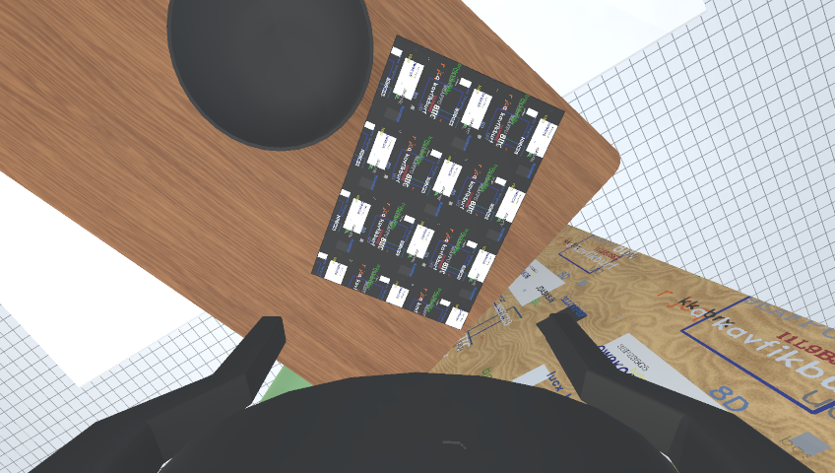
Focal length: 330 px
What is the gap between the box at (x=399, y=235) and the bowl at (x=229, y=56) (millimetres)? 10
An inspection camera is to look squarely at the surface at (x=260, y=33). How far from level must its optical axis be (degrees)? 88
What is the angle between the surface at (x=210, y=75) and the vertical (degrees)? 40
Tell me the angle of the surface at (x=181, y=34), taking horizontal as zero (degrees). 66
